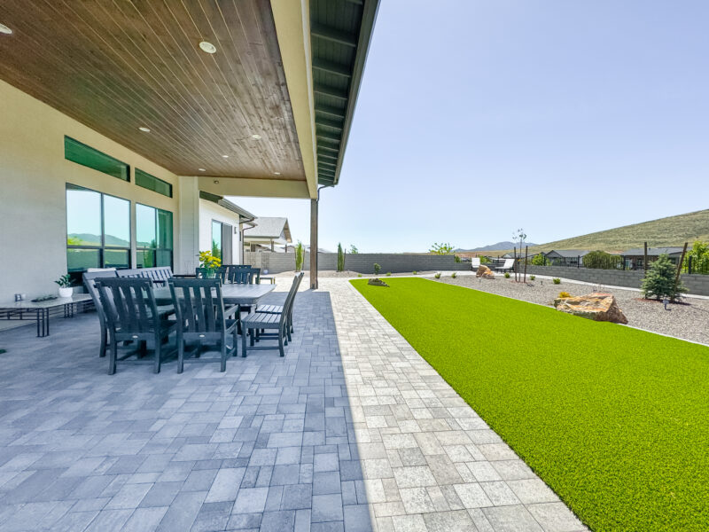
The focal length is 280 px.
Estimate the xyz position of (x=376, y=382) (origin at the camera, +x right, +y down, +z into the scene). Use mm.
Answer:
(216, 1160, 2809)

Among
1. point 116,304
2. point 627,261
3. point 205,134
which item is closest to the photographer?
point 116,304

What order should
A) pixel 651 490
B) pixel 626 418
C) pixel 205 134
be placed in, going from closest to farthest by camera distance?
pixel 651 490, pixel 626 418, pixel 205 134

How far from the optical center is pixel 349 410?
229 cm

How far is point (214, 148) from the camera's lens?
248 inches

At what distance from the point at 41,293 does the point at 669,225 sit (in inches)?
2485

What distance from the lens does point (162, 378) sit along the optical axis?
287 cm

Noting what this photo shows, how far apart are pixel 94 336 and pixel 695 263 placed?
53.6 feet

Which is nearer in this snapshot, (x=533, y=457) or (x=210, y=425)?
(x=533, y=457)

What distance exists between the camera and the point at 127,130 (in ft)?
17.6

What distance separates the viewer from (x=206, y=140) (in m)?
5.83

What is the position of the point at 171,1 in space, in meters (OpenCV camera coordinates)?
(-1.63, -2.36, 2.51)

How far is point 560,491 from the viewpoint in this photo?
4.86ft

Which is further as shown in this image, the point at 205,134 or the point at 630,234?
the point at 630,234

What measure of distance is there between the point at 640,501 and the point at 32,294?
7.23 m

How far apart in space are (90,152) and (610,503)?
327 inches

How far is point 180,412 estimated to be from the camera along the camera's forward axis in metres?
2.22

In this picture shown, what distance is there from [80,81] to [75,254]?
3.14 meters

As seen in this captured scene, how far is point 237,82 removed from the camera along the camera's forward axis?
3.80 metres

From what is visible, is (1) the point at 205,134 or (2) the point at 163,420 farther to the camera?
(1) the point at 205,134

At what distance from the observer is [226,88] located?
393cm

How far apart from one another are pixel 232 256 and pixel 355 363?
39.0ft

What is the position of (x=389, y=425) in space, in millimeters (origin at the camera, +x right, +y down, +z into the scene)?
(260, 1181, 2096)
